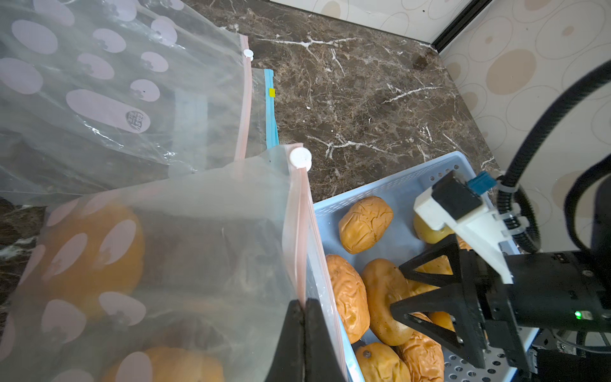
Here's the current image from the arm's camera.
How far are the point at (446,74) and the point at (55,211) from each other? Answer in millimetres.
It comes to 865 millimetres.
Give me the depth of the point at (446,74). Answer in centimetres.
The camera is 64.7 centimetres from the point at (446,74).
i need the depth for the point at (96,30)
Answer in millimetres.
Roughly 210 millimetres.
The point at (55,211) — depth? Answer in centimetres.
Its depth is about 17.5 centimetres.
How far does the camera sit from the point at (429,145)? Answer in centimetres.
Roughly 48.5 centimetres.
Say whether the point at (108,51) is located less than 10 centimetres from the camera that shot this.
no
